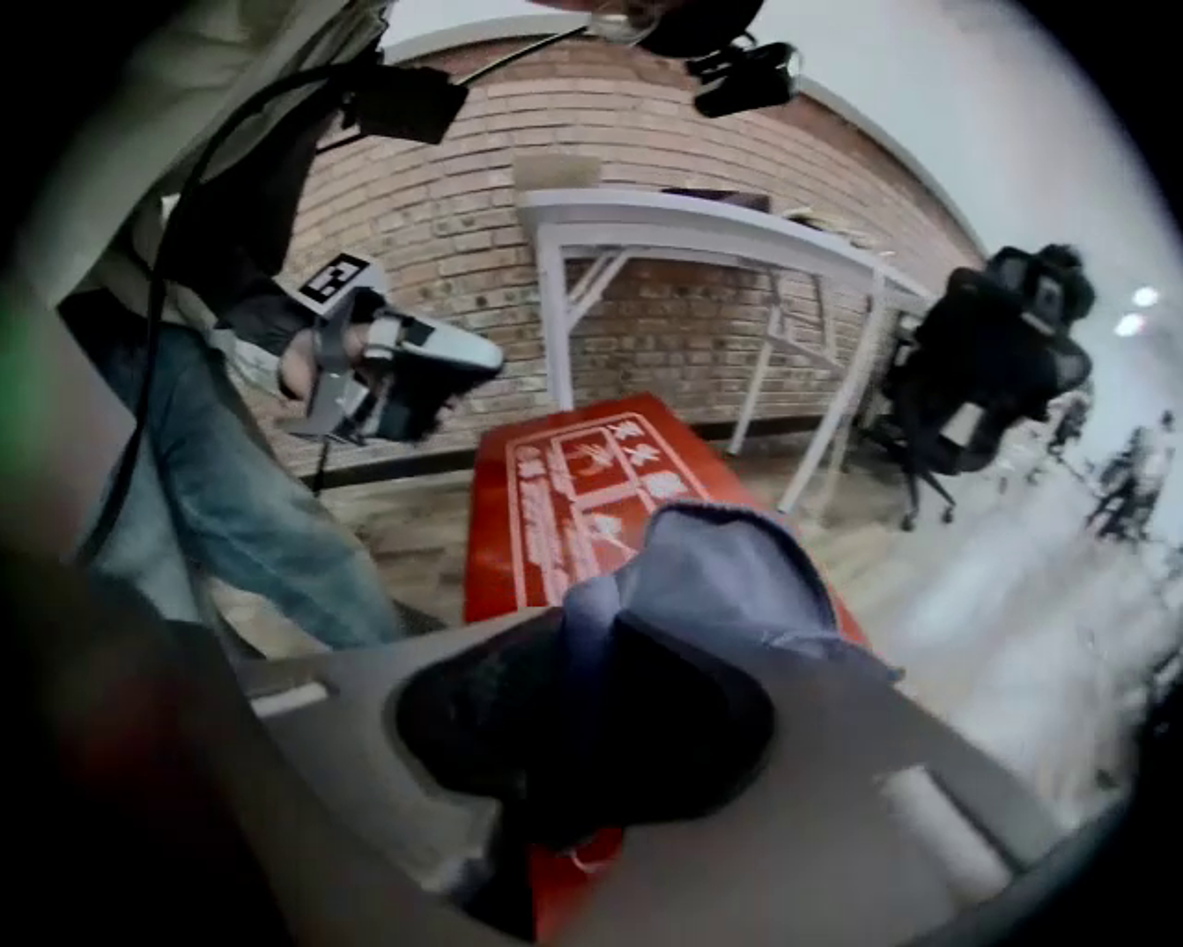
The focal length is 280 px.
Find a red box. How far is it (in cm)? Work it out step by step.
Location: (555, 481)
Opposite edges: (468, 530), (725, 465)
Size in the image = √((725 - 468)² + (530 - 465)²) = 265 px
Actual size ≈ 18.8 cm
Depth = focal length × actual size / size in the image = 280 × 18.8 / 265 = 19.9 cm
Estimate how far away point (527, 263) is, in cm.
70.5
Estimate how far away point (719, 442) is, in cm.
119.7
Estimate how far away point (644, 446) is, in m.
0.22
